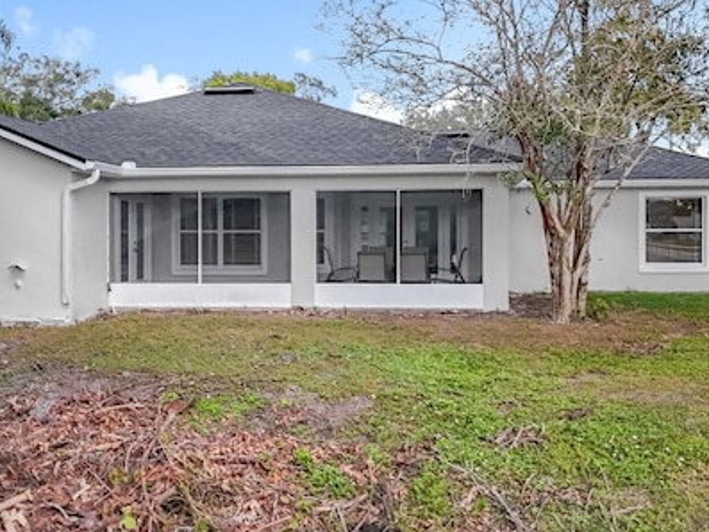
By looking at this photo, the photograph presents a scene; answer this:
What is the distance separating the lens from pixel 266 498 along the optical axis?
616 centimetres

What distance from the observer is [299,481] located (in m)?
6.40

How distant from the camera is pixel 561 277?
1310cm

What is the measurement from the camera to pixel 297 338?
10810 mm

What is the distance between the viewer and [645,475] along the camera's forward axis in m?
6.38

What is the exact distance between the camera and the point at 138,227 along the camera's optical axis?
15.5m

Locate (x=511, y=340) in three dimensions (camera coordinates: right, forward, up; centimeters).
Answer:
(217, 1118, -102)

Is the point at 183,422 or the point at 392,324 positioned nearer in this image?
the point at 183,422

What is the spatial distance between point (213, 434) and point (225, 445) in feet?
0.94

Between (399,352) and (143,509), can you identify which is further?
(399,352)

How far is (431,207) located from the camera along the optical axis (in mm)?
16450

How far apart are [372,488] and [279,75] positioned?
1307 inches

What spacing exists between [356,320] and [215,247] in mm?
5339

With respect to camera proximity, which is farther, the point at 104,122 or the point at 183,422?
the point at 104,122

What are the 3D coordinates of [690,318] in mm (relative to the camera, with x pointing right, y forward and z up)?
(5442, 13109, -851)

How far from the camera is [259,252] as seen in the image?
668 inches

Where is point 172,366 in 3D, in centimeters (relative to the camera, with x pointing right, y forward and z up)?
(-205, 908, -113)

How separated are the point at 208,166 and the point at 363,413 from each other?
292 inches

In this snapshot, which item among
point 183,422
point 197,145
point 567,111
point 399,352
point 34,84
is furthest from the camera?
point 34,84

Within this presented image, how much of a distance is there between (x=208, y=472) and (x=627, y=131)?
893cm

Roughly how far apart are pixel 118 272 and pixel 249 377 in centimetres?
681

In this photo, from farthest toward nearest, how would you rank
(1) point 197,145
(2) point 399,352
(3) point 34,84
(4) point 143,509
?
(3) point 34,84, (1) point 197,145, (2) point 399,352, (4) point 143,509

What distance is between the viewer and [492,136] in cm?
1365
